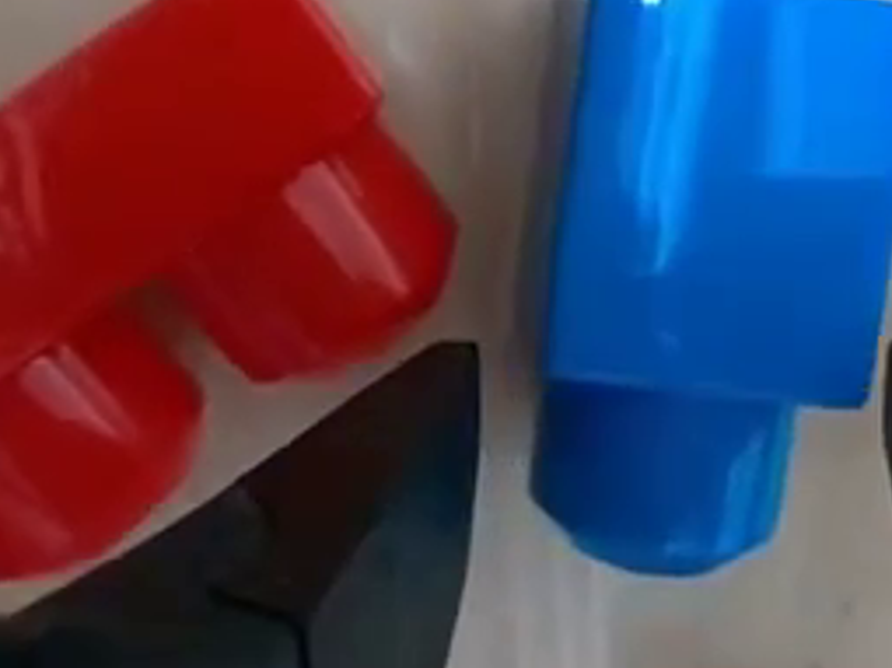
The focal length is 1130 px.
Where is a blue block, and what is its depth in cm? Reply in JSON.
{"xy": [746, 110], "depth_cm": 9.9}
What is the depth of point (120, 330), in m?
0.106
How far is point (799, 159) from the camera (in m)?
0.100
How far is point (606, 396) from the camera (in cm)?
10.4
